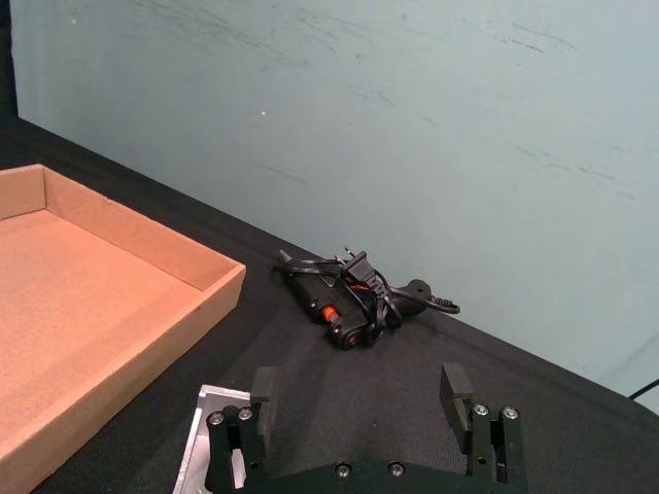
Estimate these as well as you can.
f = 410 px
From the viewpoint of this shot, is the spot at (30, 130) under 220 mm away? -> No.
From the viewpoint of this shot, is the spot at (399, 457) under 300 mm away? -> Yes.
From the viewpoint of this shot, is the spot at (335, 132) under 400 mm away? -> No.
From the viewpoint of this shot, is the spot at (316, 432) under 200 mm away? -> No.
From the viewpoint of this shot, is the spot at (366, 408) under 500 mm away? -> Yes.
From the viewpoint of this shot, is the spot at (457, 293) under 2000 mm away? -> Yes.
